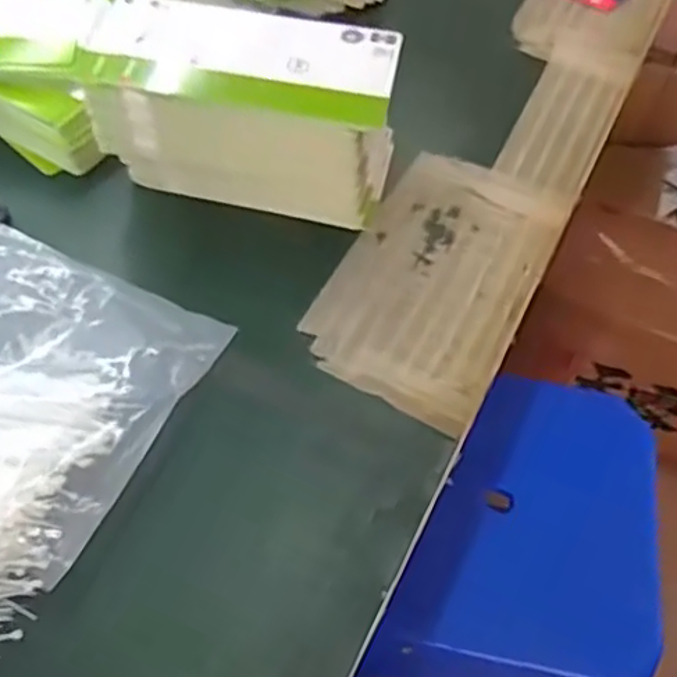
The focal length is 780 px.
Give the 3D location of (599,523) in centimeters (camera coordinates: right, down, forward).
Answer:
(23.8, 16.9, 70.5)

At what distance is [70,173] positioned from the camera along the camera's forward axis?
1.962 feet

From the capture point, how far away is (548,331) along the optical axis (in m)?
1.20

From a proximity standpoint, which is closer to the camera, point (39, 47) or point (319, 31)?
point (319, 31)

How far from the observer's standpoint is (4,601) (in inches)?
15.74

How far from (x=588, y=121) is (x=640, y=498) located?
33.4cm

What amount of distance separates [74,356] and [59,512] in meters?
0.12

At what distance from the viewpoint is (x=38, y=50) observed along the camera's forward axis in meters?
0.61

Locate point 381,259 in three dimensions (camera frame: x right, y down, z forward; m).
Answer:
(0.030, -0.055, 0.578)

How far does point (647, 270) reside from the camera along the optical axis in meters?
1.07

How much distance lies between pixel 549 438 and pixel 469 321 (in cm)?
25.1

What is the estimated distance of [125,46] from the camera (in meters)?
0.52

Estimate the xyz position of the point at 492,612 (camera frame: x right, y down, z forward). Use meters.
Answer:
(0.133, 0.235, 0.649)

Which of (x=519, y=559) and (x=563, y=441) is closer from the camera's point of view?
(x=519, y=559)

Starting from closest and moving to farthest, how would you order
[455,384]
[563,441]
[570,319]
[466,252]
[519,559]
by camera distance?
[455,384] < [466,252] < [519,559] < [563,441] < [570,319]

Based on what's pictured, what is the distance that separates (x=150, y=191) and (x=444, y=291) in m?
0.24

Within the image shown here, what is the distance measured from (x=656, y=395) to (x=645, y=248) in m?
0.28

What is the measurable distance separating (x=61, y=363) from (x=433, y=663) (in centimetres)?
38.3

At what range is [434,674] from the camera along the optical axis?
626 millimetres

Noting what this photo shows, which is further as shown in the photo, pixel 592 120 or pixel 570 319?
pixel 570 319

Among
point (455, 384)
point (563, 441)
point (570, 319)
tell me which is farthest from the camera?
point (570, 319)

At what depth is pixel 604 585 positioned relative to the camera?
2.198 feet

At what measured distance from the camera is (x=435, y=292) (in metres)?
0.56
